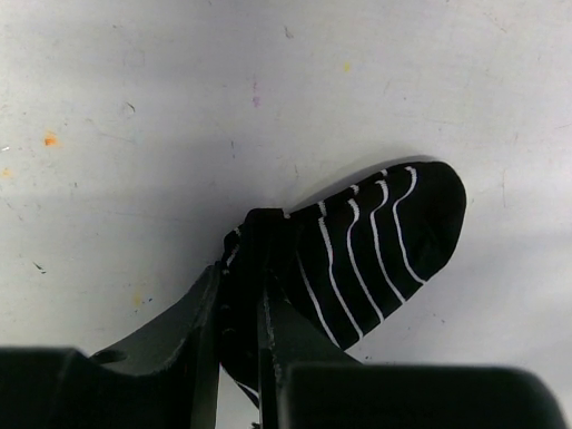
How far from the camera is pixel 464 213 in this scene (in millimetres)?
188

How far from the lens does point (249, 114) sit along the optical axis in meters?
0.132

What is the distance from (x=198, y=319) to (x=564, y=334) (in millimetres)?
298

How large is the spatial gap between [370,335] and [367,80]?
0.119m

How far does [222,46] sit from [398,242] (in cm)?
10.0

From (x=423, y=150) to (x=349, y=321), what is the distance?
0.073 m

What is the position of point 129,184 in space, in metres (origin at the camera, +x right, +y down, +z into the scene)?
(-0.045, -0.009, 0.124)

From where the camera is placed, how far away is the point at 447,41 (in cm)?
15.3

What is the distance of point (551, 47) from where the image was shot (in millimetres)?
177

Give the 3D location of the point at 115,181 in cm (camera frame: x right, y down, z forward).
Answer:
(-4.9, -1.0, 12.1)

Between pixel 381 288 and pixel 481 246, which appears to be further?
pixel 481 246

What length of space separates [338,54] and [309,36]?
1.2cm

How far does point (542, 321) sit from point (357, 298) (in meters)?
0.169

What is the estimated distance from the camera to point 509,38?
0.165 metres

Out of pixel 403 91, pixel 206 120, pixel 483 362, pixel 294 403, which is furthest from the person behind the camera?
pixel 483 362

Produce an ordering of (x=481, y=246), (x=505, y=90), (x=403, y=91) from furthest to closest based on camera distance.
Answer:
(x=481, y=246)
(x=505, y=90)
(x=403, y=91)

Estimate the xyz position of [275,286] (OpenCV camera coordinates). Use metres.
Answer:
(-0.003, 0.020, 0.122)

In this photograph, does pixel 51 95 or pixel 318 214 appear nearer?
pixel 51 95

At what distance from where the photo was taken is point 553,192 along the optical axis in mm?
221

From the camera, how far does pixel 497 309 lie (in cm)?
24.7

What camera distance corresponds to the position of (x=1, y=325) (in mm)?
124

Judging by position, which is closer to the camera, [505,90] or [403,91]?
[403,91]

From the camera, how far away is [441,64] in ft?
0.511
